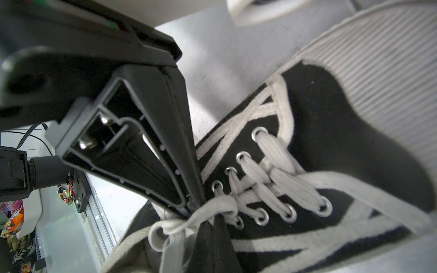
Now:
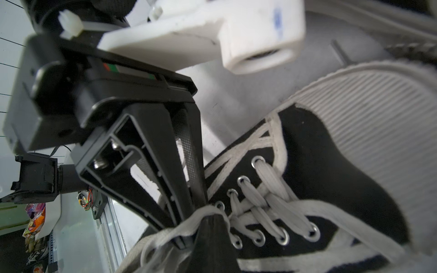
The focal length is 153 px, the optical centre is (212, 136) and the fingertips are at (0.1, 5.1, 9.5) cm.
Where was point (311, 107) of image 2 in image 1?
[324, 61]
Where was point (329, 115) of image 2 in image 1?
[346, 69]
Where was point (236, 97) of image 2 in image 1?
[228, 65]
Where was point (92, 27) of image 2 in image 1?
out of view
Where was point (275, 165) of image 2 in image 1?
[279, 135]
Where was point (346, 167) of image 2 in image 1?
[364, 131]
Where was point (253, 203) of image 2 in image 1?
[255, 180]
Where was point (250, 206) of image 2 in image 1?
[252, 184]
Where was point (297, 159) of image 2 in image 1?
[303, 127]
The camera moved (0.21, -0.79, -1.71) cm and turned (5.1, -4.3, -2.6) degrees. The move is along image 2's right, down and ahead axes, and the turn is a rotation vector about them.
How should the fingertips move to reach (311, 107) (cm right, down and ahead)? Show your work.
Same point in image 1: (324, 61)
Lens distortion: small
With the camera's turn undone = (324, 61) rotated by (-5.1, 4.3, 2.6) degrees = (341, 79)
Disparity in x = 341 − 311 = 30 px
Pixels from centre = 341 − 212 = 129 px
Depth = (focal length × move right − pixels from centre × move ahead) ÷ disparity = (153 × 0.21 − 129 × (-1.71)) ÷ 30 = (32.13 − (-220.59)) ÷ 30 = 252.72 ÷ 30 = 8.4 cm
Right of the camera = (x − centre x) × depth ÷ focal length = (311 − 212) × 8.4 ÷ 153 = 5.4 cm
Down from the camera = (y − centre y) × depth ÷ focal length = (107 − 136) × 8.4 ÷ 153 = -1.6 cm
Offset = (right, down, depth) − fingertips = (5.4, -1.6, 8.4) − (0.1, 5.1, 9.5) = (5.3, -6.7, -1.1) cm
Between the fingers? no
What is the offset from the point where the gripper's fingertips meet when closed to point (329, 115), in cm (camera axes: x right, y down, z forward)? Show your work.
Same point in image 1: (346, 69)
Lens distortion: small
With the camera's turn undone = (346, 69) rotated by (-5.1, 4.3, 2.6) degrees = (365, 87)
Disparity in x = 365 − 329 = 36 px
Pixels from centre = 365 − 212 = 153 px
Depth = (focal length × move right − pixels from centre × move ahead) ÷ disparity = (153 × 0.21 − 153 × (-1.71)) ÷ 36 = (32.13 − (-261.63)) ÷ 36 = 293.76 ÷ 36 = 8.2 cm
Right of the camera = (x − centre x) × depth ÷ focal length = (329 − 212) × 8.2 ÷ 153 = 6.3 cm
Down from the camera = (y − centre y) × depth ÷ focal length = (115 − 136) × 8.2 ÷ 153 = -1.1 cm
Offset = (right, down, depth) − fingertips = (6.3, -1.1, 8.2) − (0.1, 5.1, 9.5) = (6.2, -6.2, -1.3) cm
Between the fingers? no
